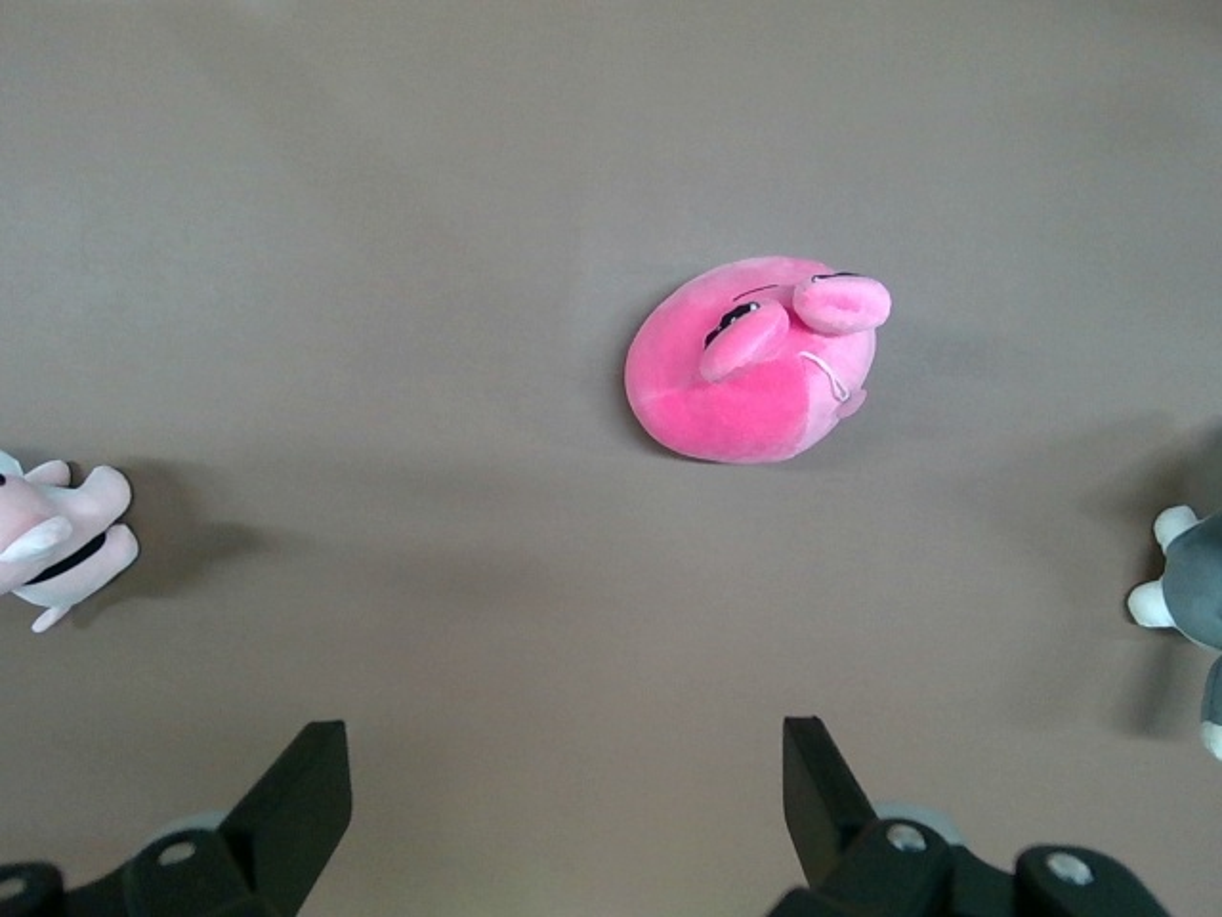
- Does the pink toy at 753,358 have a width larger than 40 cm? Yes or no?
- no
- Estimate how far from the lens the pink toy at 753,358 is. Give it in centimeters.
- 45.5 cm
